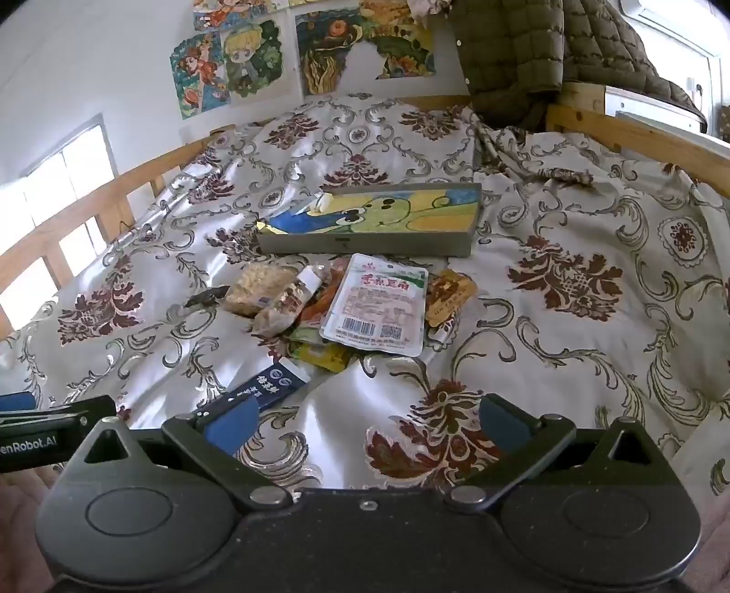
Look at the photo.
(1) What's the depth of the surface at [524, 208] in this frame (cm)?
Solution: 48.9
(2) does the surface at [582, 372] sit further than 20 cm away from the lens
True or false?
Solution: True
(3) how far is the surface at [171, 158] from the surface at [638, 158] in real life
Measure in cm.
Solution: 120.4
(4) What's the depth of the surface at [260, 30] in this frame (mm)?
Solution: 957
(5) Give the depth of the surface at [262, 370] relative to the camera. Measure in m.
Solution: 0.330
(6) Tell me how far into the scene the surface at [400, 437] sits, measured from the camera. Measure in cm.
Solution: 23.7
